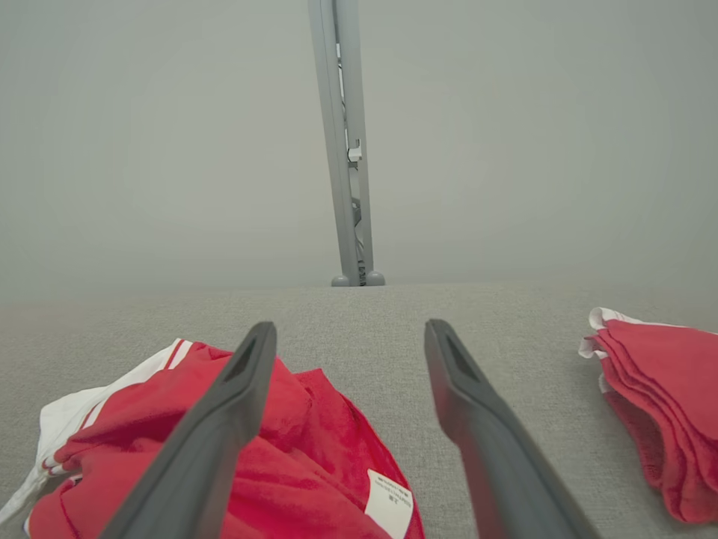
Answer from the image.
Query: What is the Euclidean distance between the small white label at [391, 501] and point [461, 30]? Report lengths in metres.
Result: roughly 0.649 metres
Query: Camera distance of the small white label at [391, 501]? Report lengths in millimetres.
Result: roughly 160 millimetres
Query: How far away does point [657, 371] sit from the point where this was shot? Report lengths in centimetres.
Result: roughly 23.5 centimetres
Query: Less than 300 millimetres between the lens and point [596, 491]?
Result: yes
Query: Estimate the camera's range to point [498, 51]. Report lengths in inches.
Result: roughly 23.5 inches
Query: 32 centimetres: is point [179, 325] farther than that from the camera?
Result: yes
